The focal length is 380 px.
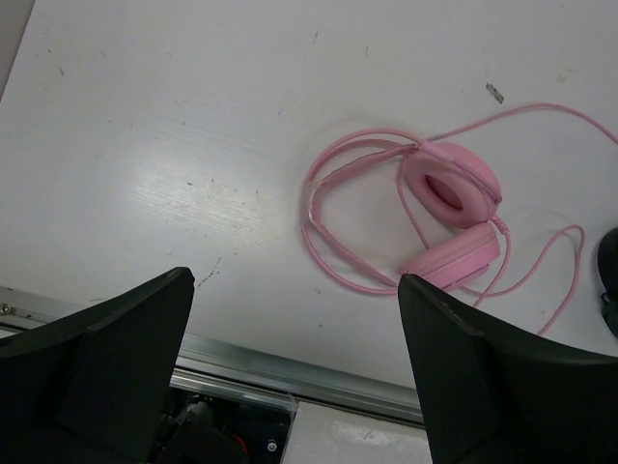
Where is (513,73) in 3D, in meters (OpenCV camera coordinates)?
(0.264, -0.209, 0.485)

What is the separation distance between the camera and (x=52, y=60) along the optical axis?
1.343ft

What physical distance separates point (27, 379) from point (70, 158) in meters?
0.420

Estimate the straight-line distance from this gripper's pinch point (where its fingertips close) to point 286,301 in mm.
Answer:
295

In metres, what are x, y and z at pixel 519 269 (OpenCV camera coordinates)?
(0.268, 0.043, 0.478)

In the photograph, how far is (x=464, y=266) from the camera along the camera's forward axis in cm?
36.0

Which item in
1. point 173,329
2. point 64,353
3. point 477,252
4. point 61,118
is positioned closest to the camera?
point 64,353

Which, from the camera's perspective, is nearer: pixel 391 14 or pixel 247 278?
pixel 247 278

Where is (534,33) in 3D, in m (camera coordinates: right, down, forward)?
(0.295, -0.264, 0.491)

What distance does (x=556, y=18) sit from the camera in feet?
1.627

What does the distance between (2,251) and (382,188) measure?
425mm

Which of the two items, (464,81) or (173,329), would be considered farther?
(464,81)

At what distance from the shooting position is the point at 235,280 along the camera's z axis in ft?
1.414

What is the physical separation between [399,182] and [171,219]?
0.884ft

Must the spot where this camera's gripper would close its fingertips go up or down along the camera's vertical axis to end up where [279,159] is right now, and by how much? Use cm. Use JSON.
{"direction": "up", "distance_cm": 10.5}

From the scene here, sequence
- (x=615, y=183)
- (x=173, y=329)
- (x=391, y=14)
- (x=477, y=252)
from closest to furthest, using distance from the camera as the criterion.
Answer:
(x=173, y=329) < (x=477, y=252) < (x=391, y=14) < (x=615, y=183)

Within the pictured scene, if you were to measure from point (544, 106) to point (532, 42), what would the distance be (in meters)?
0.086

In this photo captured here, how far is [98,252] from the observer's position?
41.2cm

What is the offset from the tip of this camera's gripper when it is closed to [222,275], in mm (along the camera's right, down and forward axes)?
(-92, 29, 280)

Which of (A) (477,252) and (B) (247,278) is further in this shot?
(B) (247,278)

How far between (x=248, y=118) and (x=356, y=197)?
0.512 ft

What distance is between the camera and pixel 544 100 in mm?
490

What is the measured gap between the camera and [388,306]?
1.490ft

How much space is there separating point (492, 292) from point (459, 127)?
21.1 centimetres

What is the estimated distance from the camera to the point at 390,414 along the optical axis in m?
0.451

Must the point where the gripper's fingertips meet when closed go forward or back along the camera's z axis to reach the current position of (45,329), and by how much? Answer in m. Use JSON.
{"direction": "back", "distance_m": 0.061}

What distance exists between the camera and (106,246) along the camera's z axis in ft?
1.355
